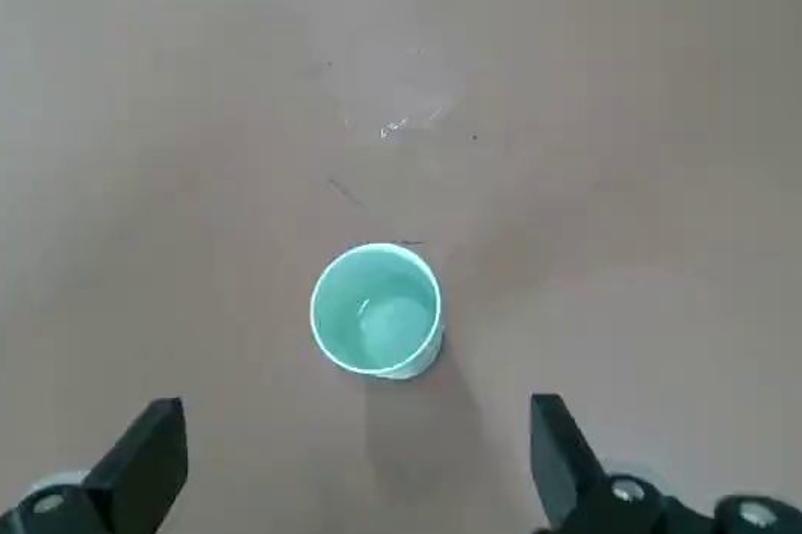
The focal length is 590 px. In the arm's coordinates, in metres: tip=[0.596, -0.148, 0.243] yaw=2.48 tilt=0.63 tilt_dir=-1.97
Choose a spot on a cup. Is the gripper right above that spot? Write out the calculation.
Cup: at (377, 307)
Going straight down, the gripper lands at: (456, 458)
Offset right in the picture ≈ -0.049 m
Offset up in the picture ≈ 0.099 m
Picture right, in the arm's axes = (cos(yaw), sin(yaw)) = (cos(2.48), sin(2.48)) = (-0.789, 0.614)
Picture up, in the arm's axes = (-sin(yaw), cos(yaw)) = (-0.614, -0.789)
Move = offset right * picture right + offset up * picture up = -0.049 * (-0.789, 0.614) + 0.099 * (-0.614, -0.789) = (-0.022, -0.108) m
Target = tip + move = (0.596, -0.148) + (-0.022, -0.108) = (0.574, -0.256) m
Distance to move = sqrt((-0.022)^2 + (-0.108)^2) = 0.110 m
Lined up (within 0.02 m)? 0.110 >= 0.02, so no
